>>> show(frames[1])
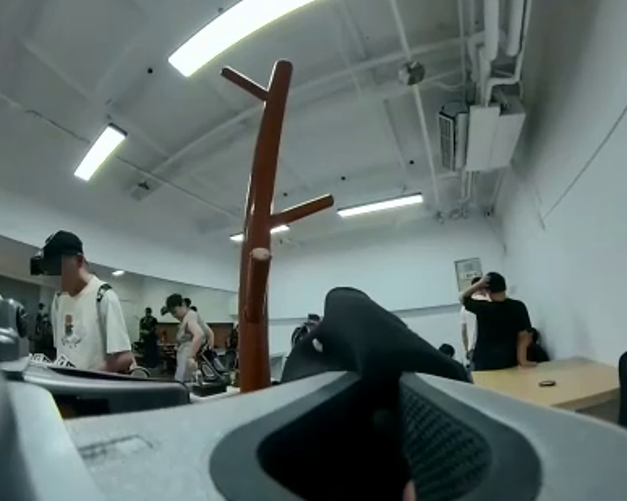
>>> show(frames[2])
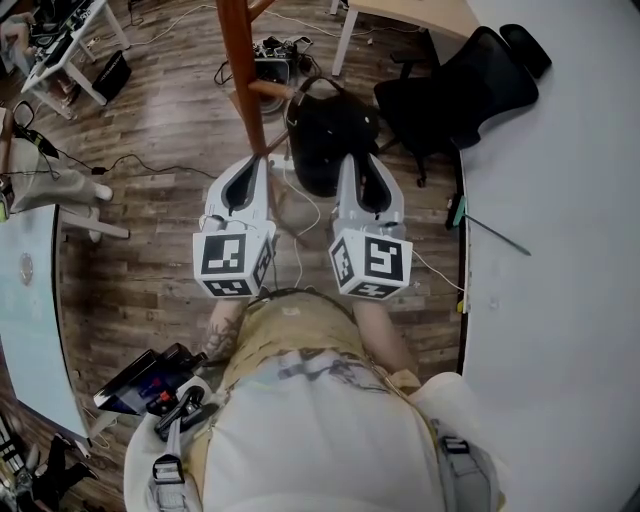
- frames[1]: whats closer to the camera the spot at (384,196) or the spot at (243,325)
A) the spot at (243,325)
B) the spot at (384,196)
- A) the spot at (243,325)
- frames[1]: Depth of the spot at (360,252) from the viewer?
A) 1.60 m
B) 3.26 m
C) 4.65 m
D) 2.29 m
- C) 4.65 m
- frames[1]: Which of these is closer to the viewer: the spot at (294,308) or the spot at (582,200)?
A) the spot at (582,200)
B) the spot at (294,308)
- A) the spot at (582,200)
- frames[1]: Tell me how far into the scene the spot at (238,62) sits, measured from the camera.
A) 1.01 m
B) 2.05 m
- B) 2.05 m
